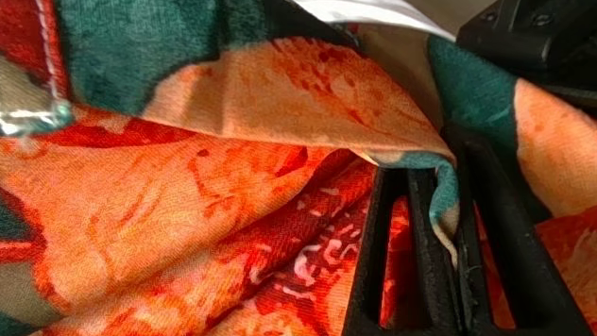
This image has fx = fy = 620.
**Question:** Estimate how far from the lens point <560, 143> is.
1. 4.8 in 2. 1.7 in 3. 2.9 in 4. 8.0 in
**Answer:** 1

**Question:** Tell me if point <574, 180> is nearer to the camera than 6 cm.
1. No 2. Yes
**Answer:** 1

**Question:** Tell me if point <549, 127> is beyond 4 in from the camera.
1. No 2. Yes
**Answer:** 2

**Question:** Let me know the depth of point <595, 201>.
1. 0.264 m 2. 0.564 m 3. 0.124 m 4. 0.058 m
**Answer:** 3

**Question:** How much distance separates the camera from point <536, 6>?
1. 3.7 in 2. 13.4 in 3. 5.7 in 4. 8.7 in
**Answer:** 3

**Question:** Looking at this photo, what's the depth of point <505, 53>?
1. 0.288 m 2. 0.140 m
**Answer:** 2

